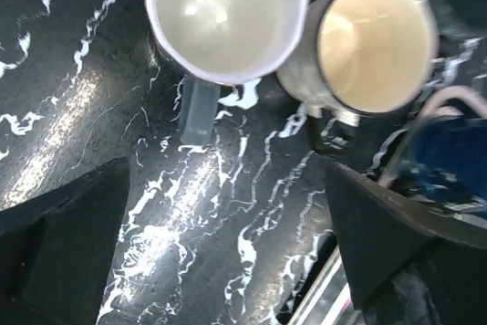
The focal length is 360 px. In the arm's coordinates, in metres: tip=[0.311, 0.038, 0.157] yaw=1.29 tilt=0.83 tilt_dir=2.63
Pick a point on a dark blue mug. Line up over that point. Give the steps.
Dark blue mug: pixel (462, 161)
Where the gripper would land: (187, 135)
Offset right in the image ≈ 0.217 m
Offset up in the image ≈ -0.020 m
Image right, in the arm's axes = (cos(yaw), sin(yaw)) = (cos(1.29), sin(1.29)) = (0.277, 0.961)
Image up, in the arm's axes = (-sin(yaw), cos(yaw)) = (-0.961, 0.277)
Move = offset right × image right + offset up × image up = 0.217 × (0.277, 0.961) + (-0.020) × (-0.961, 0.277) = (0.079, 0.203) m
Goal = tip + move = (0.311, 0.038) + (0.079, 0.203) = (0.390, 0.241) m
Length of the move = √(0.079² + 0.203²) = 0.218 m
Lined up before the move (within 0.02 m)? 0.218 ≥ 0.02, so no
